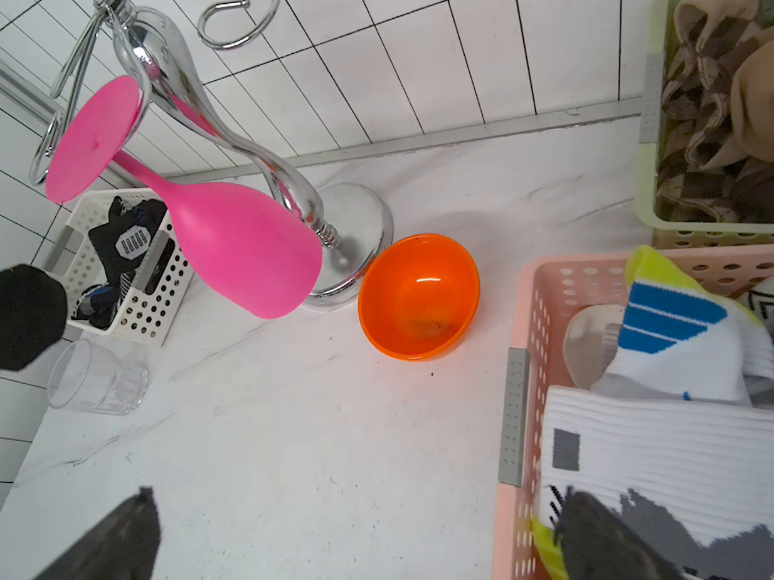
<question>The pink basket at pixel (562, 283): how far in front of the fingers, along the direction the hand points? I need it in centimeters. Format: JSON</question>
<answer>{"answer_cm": 21}</answer>
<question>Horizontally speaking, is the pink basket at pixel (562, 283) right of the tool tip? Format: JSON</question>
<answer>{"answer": true}</answer>
